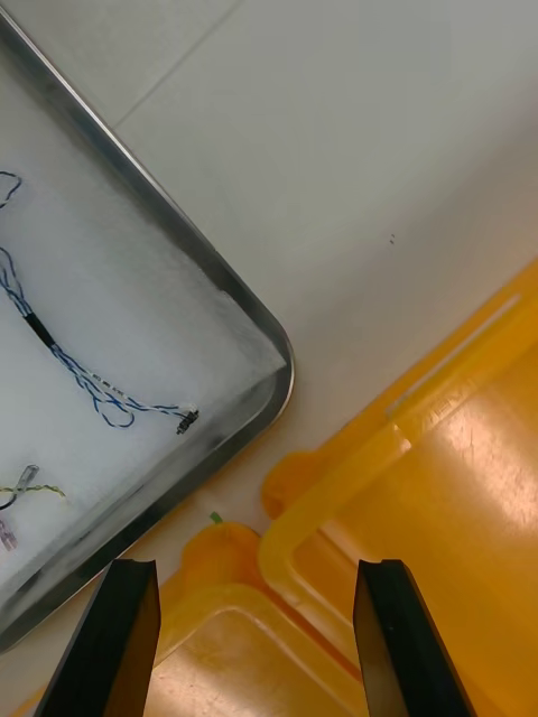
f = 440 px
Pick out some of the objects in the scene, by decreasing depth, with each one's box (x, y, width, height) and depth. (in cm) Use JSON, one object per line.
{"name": "orange plastic bin", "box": [145, 523, 223, 194], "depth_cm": 28.1}
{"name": "orange plastic bin", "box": [259, 263, 279, 454], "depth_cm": 27.0}
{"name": "yellow and black wire", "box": [0, 465, 66, 46], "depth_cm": 24.5}
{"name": "blue and white cable", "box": [0, 170, 198, 264], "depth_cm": 24.2}
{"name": "metal tray", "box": [0, 6, 294, 645], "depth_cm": 23.5}

